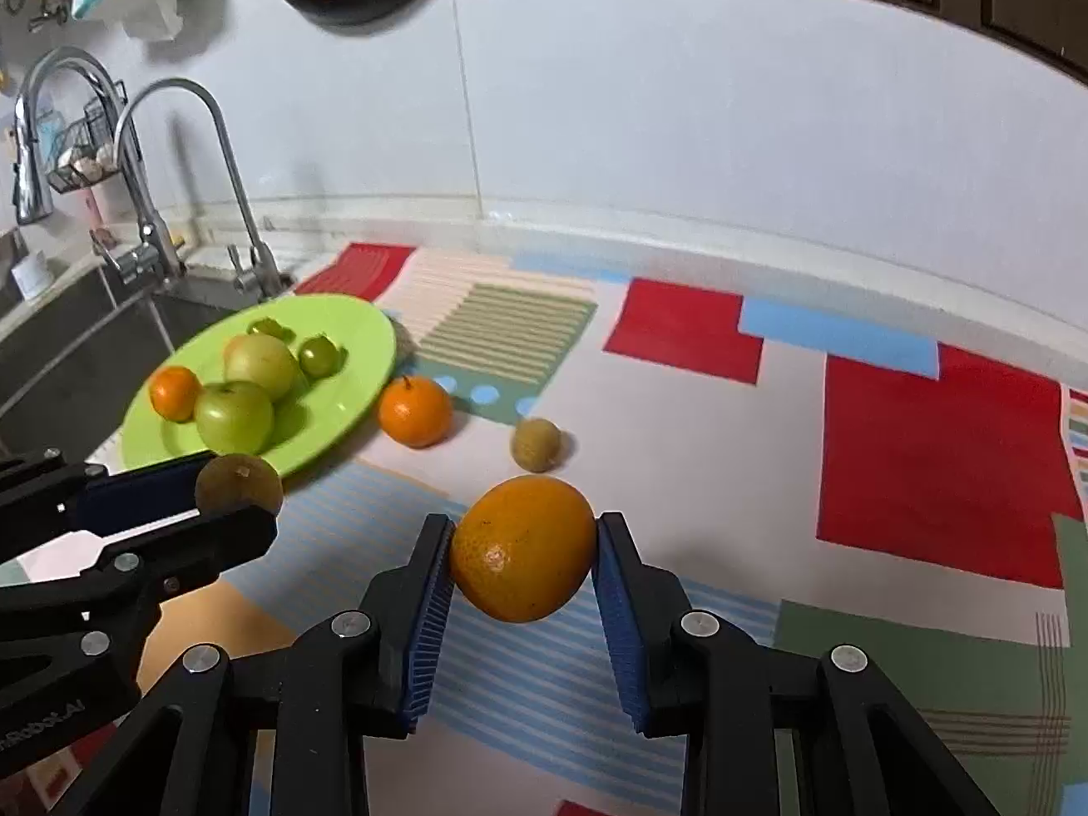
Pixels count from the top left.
**From the camera's view, to catch the green apple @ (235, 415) before it topples sideways into the large orange @ (522, 551), put the support on its right or left side?**
right

**Suppose the robot wants the green apple dead centre in its view. Should it rotate the camera left or right?**
left

**If they were exactly equal in size, which would fill more of the frame: the small tan fruit @ (536, 442) or the large orange @ (522, 551)?**
the large orange

**A list sorted from nearest to farthest from the camera puts the green apple before the large orange @ (522, 551). Is that order wrong or correct?**
wrong

